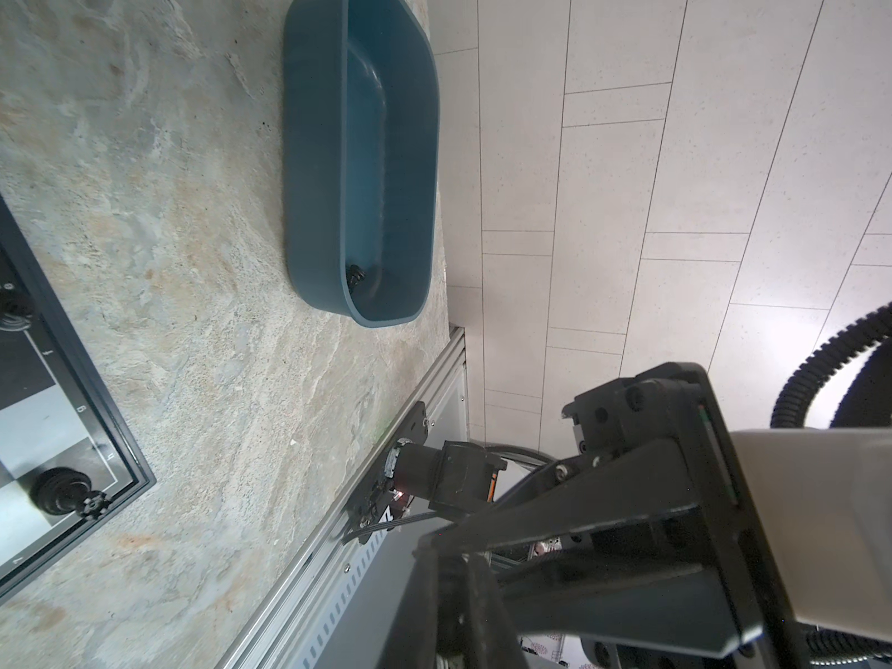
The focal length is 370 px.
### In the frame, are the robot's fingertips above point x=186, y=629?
yes

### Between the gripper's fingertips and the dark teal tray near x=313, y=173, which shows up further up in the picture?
the dark teal tray near x=313, y=173

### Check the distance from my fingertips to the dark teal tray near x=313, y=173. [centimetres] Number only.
26.8

